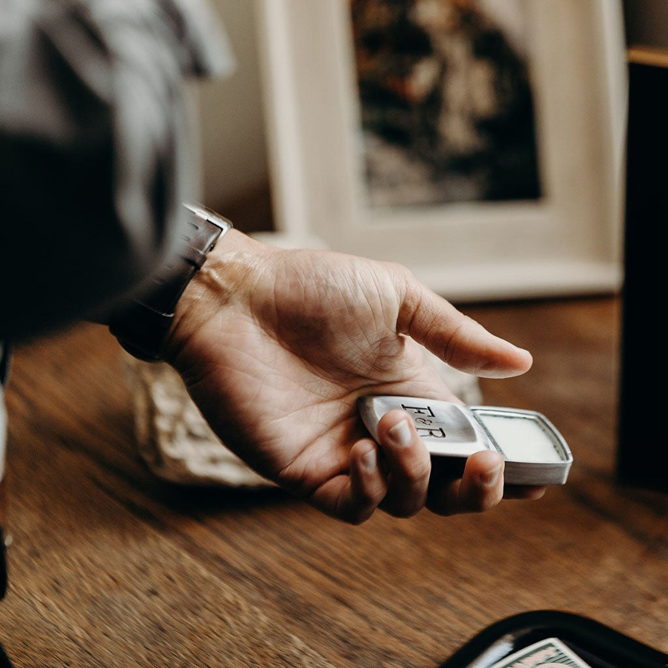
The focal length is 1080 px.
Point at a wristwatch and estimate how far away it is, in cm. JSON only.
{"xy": [167, 287], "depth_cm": 46.2}
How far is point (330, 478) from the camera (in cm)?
45.1
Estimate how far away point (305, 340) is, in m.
0.478
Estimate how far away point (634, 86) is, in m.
0.500
